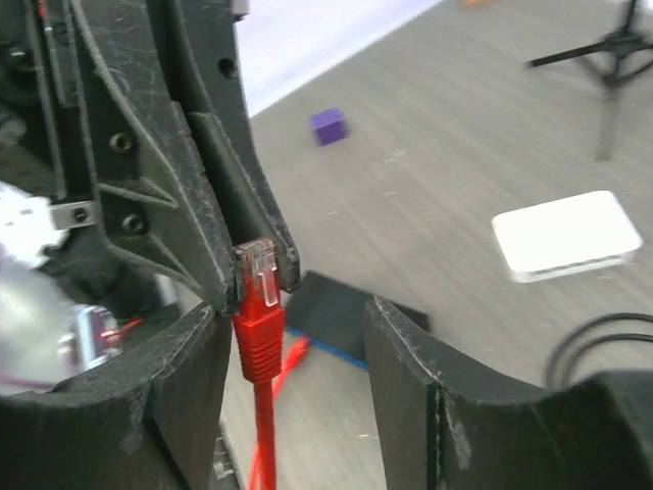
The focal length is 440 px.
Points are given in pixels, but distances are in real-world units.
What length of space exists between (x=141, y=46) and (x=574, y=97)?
548mm

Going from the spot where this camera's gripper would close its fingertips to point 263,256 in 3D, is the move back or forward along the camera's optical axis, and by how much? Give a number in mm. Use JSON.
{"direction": "back", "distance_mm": 28}

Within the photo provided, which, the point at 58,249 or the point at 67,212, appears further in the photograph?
the point at 58,249

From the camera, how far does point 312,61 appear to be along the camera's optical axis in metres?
0.787

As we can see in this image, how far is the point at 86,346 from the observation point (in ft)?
1.732

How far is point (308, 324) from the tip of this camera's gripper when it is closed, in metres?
0.295

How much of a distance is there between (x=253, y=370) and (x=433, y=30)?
710 mm

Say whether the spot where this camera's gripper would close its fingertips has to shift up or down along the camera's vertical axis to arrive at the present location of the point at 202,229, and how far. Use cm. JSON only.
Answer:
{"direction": "up", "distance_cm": 2.4}

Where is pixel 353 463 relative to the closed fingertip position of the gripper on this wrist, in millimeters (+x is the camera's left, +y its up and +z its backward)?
(-33, -166, -223)

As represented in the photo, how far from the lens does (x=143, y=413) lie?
0.206ft

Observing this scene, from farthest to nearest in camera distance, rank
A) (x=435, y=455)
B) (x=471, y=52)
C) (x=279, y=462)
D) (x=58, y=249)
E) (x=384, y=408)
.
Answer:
(x=471, y=52) > (x=58, y=249) > (x=279, y=462) > (x=384, y=408) > (x=435, y=455)

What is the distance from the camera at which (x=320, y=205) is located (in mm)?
556

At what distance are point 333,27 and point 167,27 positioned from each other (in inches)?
26.98

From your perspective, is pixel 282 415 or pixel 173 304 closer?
pixel 282 415

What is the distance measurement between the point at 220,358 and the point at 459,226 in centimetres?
40.1

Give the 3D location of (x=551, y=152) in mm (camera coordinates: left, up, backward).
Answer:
(-249, 103, -501)

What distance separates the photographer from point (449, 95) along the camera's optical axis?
60.4 cm

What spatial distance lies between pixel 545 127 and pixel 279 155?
342mm

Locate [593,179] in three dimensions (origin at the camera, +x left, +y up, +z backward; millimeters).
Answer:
(-275, 68, -466)

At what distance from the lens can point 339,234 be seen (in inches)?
20.51

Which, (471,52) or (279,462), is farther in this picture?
(471,52)

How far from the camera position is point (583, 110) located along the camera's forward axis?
523 mm

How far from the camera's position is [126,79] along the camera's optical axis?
0.417ft

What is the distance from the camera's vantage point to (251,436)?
16.13 inches

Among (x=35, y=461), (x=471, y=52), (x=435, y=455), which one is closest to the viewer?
(x=35, y=461)

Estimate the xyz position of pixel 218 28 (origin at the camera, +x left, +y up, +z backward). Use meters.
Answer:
(0.037, 0.074, -0.150)

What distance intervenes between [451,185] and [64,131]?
430 mm
